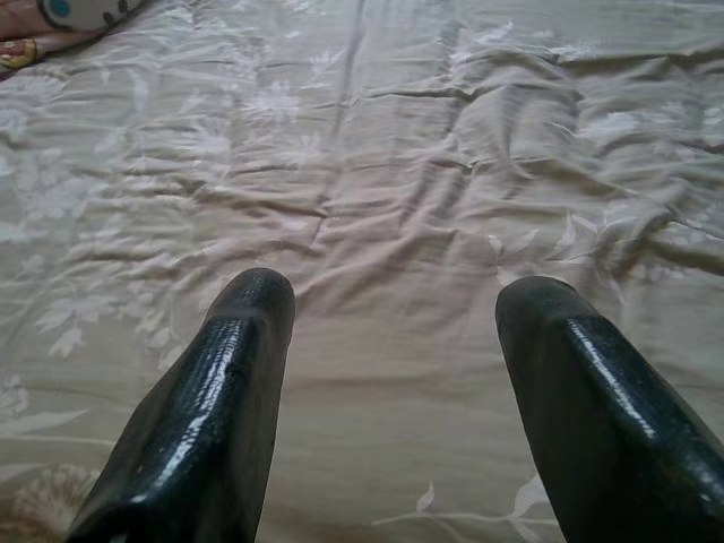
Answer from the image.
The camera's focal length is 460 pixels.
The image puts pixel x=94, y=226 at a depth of 19 inches.
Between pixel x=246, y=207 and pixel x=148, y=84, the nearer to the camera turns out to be pixel x=246, y=207.
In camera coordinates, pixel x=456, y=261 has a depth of 17 inches.
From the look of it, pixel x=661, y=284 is 16 inches from the camera.
